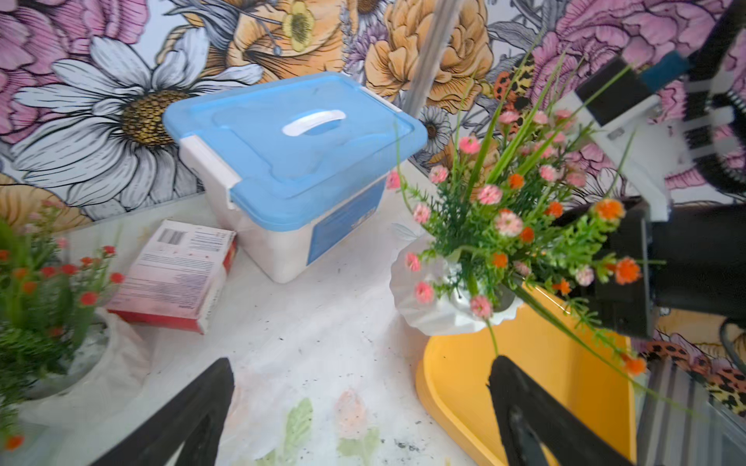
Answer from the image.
Should a centred tool travel towards or away from the left side of the frame to grab the potted gypsophila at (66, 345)?
towards

Suppose the potted gypsophila is dragged straight away from the blue lid. Which way does it move in the camera's view, left or right?
left

If this photo were turned upside down, which would then appear higher in it: the potted gypsophila or the blue lid?
the potted gypsophila

Should someone push the blue lid leftward, as the camera sees it, to bring it within the gripper's reach?
no

Is `depth(the blue lid) - depth(the potted gypsophila)` negative or positive?
positive

